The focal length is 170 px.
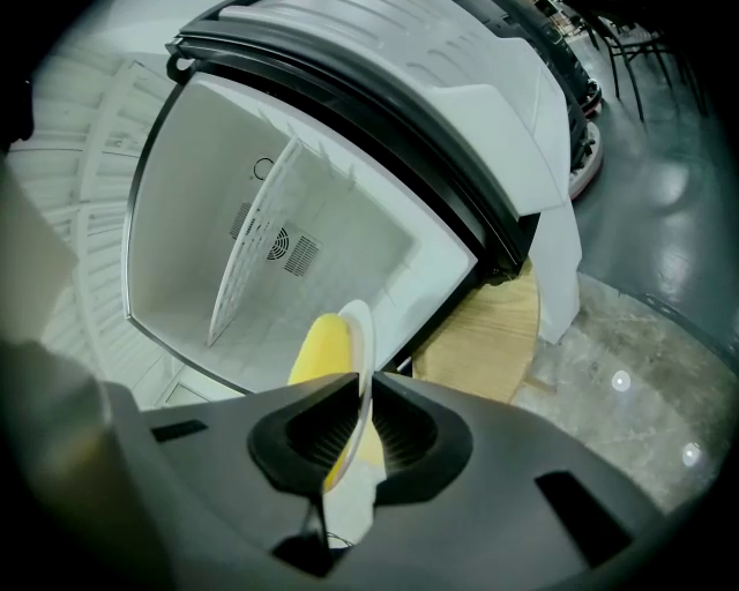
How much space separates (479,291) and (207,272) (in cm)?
56.2

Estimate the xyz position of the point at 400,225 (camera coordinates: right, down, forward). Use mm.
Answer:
(59, -124, 312)

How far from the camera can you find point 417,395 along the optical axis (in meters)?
0.074

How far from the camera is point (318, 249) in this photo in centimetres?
36.9

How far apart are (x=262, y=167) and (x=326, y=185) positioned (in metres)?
0.140

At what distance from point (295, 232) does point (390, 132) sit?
29.8 cm

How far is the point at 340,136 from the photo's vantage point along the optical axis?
127 millimetres

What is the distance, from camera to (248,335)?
0.323 m

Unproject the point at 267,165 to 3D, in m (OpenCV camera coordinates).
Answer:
(-0.204, -0.253, 0.275)

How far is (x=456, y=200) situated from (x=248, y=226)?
0.759 ft

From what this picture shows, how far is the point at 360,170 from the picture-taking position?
0.534 ft

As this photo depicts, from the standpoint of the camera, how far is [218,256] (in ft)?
1.080

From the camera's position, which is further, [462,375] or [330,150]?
[462,375]

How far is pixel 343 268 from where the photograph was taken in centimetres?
39.5

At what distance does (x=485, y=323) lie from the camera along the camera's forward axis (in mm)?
196

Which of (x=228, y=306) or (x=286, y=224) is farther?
(x=286, y=224)

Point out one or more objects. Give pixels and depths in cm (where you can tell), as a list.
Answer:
- corn (320,349): 14.0 cm
- plate (361,335)

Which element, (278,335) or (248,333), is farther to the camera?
(278,335)
